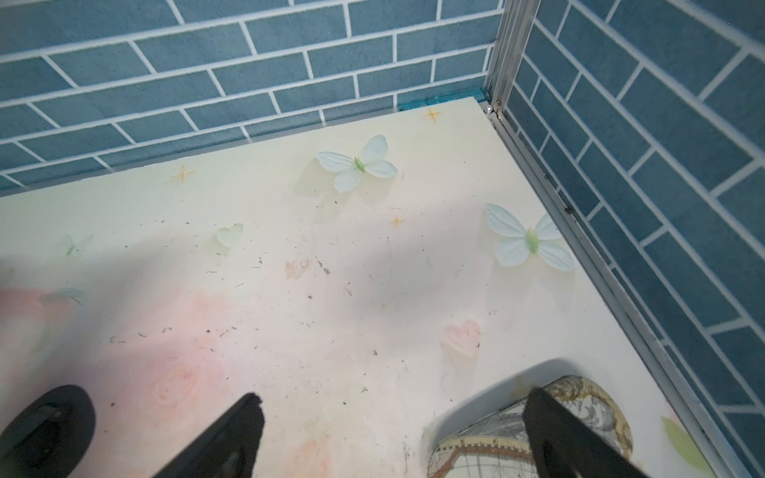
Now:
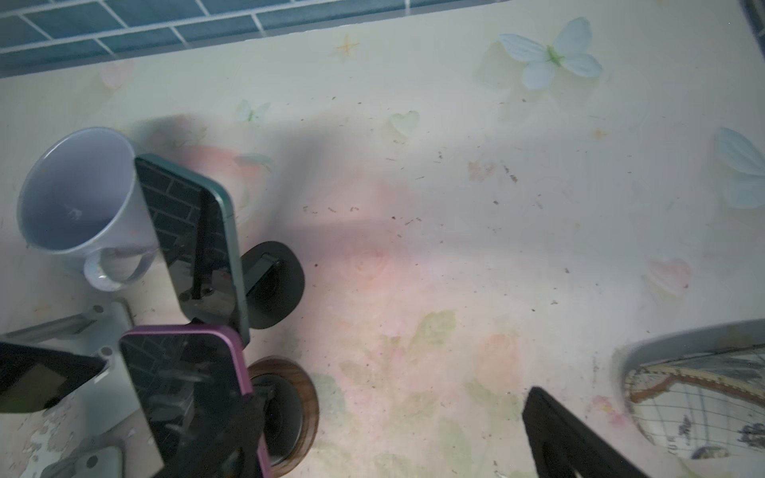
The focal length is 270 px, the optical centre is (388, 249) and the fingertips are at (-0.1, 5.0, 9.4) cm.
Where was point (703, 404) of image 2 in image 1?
[481, 475]
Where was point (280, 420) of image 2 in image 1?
out of view
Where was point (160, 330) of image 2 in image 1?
out of view
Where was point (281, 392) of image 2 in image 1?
out of view
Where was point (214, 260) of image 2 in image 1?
out of view
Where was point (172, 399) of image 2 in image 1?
out of view
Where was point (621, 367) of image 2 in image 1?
[430, 446]
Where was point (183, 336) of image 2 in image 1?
out of view
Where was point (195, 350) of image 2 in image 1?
out of view
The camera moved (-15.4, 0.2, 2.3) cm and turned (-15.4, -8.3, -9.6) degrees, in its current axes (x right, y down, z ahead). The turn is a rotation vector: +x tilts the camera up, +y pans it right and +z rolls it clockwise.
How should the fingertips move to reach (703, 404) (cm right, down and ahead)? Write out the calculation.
Match in image 1: (481, 475)
Lens distortion: small
Without the rotation = (481, 475) rotated by (15.4, 8.3, 9.6) degrees = (478, 392)
Shift in x = 478 - 703 = -225 px
Pixels from centre = 478 - 388 = 90 px
Depth = (focal length * move right - pixels from centre * move ahead) / shift = (270 * (-15.4) - 90 * 2.3) / (-225) = (-4158 - 207) / (-225) = -4365 / (-225) = 19.4 cm
Right of the camera ~ 22.9 cm
Down from the camera ~ 10.5 cm
From the fingertips = (right, down, depth) - fingertips = (22.9, 10.5, 19.4) - (-0.1, 5.0, 9.4) = (23.0, 5.5, 10.0) cm
Between the fingers? no
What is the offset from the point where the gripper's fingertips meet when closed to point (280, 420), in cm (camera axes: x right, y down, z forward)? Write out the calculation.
Match in image 1: out of view, so can't triangulate
Depth ~ 24.4 cm
Right of the camera ~ -9.8 cm
Down from the camera ~ 14.5 cm
From the fingertips = (right, down, depth) - fingertips = (-9.8, 14.5, 24.4) - (-0.1, 5.0, 9.4) = (-9.7, 9.5, 15.0) cm
Between the fingers? no
